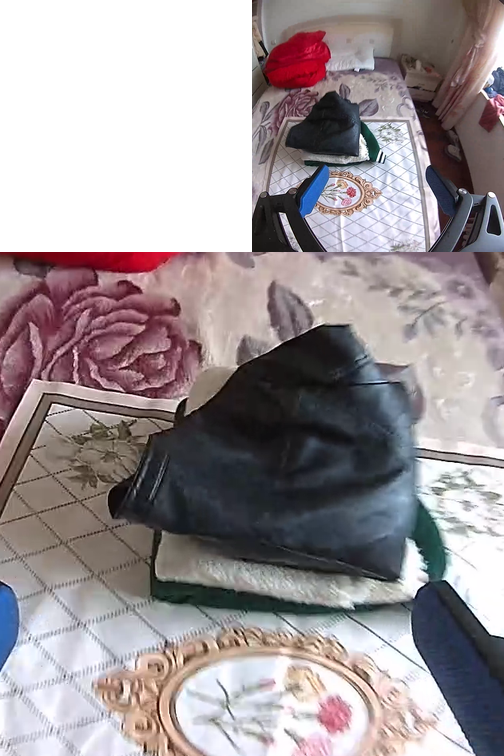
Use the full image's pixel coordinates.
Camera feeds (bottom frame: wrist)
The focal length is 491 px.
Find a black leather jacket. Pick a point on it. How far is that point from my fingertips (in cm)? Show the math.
Where the fingertips would meet: at (208, 569), depth ≈ 13.1 cm
Black leather jacket: at (288, 460), depth ≈ 43.8 cm
Ahead = object depth - fingertip depth = 43.8 - 13.1 = 30.7 cm
Right of the fingertips ≈ 7.1 cm
Down from the fingertips ≈ -1.8 cm
Total distance = sqrt(ahead^2 + right^2 + down^2) = sqrt(30.7^2 + 7.1^2 + (-1.8)^2) = 31.6 cm
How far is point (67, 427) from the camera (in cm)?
69.0
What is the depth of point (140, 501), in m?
0.398
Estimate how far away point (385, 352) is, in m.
0.816
